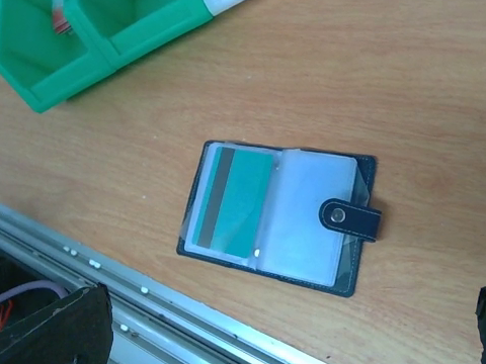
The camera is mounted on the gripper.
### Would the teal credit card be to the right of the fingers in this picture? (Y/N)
N

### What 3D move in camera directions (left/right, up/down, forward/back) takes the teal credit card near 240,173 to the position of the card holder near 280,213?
1.3 inches right, 1.2 inches down, 0.9 inches back

